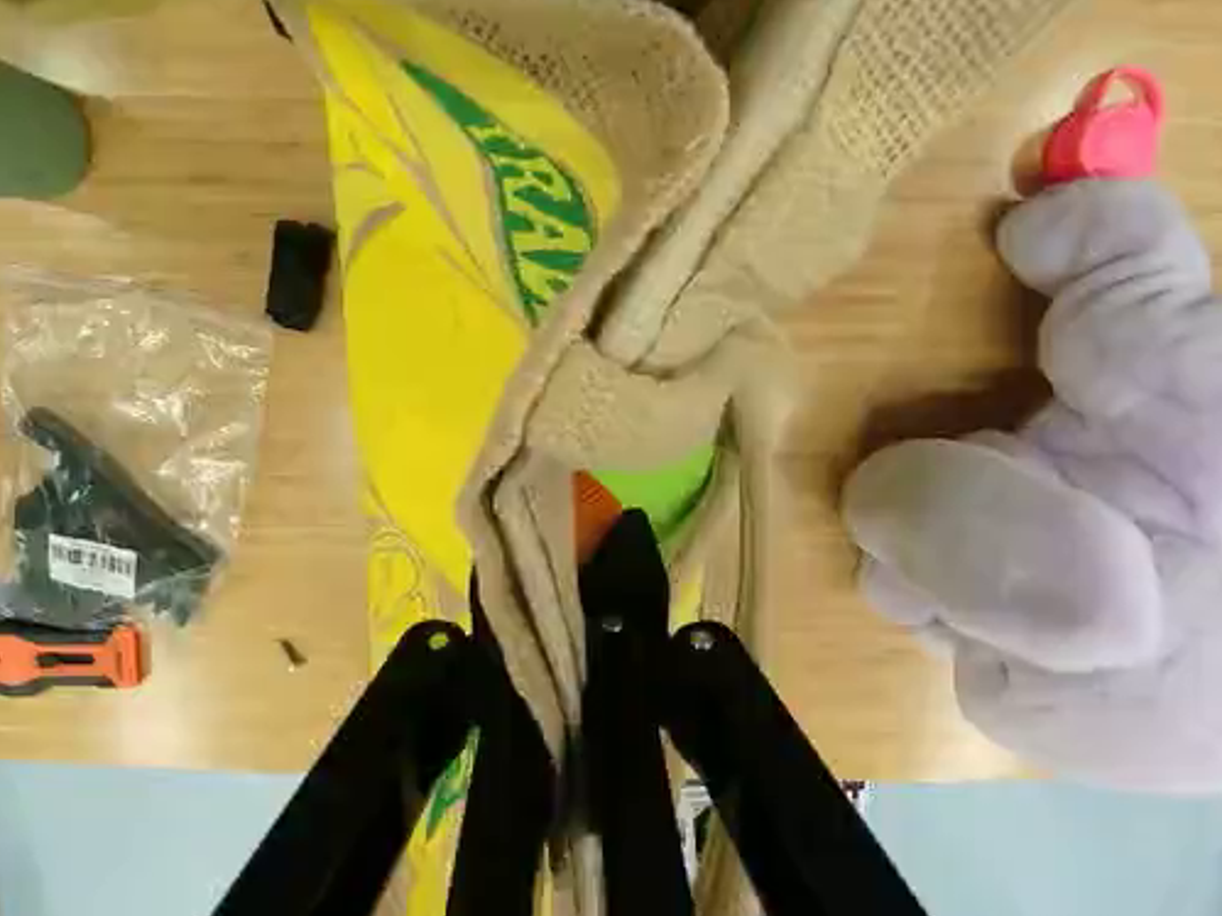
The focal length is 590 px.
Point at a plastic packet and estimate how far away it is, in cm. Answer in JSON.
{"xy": [133, 385], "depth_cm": 36.3}
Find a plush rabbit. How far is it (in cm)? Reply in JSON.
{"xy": [1078, 549], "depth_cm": 23.6}
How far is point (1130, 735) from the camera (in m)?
0.229
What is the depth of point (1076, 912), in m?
1.309
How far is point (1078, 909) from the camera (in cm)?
130.8
